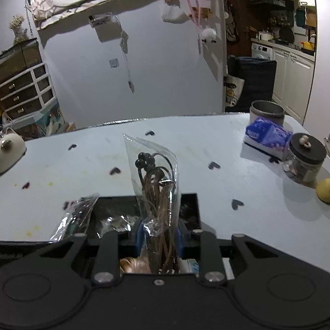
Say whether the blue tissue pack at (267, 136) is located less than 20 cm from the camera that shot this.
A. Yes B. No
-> B
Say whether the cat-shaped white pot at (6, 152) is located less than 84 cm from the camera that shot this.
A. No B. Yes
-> B
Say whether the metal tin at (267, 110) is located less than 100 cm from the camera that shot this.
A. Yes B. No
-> A
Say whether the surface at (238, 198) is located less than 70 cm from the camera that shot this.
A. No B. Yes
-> B
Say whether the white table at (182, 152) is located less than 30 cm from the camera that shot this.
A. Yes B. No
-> B
